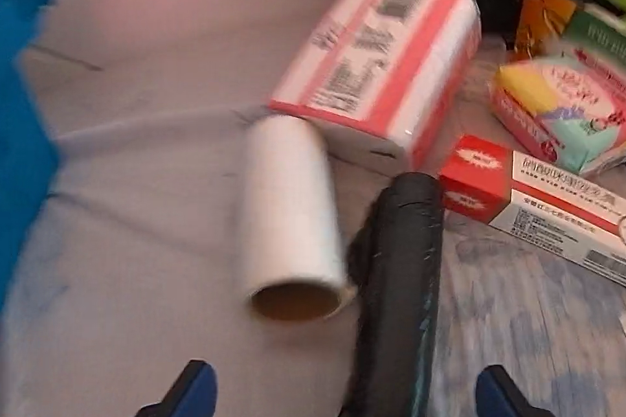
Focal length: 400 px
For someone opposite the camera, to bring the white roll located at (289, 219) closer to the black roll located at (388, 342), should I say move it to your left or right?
left
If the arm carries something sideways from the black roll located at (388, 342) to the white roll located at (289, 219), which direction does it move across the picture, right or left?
left
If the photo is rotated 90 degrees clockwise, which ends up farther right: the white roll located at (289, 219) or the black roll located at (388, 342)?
the white roll
